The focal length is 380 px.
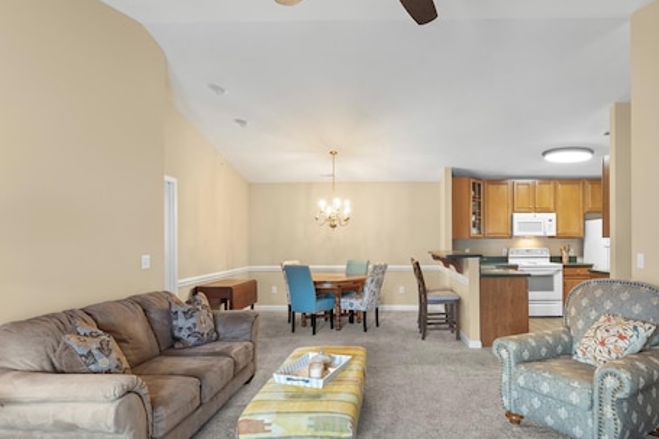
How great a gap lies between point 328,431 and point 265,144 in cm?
452

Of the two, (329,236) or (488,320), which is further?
(329,236)

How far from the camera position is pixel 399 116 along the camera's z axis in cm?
460

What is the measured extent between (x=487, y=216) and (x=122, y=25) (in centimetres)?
540

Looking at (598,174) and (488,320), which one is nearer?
(488,320)

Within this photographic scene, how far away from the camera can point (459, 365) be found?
365 centimetres

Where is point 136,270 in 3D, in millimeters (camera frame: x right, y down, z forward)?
(-1625, 452, 3535)

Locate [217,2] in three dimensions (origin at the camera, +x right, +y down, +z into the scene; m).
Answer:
(-0.79, -1.59, 3.08)

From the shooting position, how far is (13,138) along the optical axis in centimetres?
262

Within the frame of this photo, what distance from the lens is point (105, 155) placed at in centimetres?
327

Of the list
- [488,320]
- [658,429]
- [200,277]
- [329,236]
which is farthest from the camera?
[329,236]

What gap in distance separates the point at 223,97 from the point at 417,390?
12.2 feet

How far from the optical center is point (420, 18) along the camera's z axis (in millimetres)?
2155

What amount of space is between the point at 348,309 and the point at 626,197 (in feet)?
11.7

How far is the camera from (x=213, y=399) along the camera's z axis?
272 centimetres

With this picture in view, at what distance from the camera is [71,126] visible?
2.99m

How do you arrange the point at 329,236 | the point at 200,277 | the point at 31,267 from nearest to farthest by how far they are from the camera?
the point at 31,267 < the point at 200,277 < the point at 329,236

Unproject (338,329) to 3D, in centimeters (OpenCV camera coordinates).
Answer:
(16, 157, 536)

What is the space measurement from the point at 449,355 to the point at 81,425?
328cm

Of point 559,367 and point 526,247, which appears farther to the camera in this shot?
point 526,247

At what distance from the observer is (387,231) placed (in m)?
6.99

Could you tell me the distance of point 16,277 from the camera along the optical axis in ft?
8.43

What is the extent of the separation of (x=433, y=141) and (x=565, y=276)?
3.05 metres
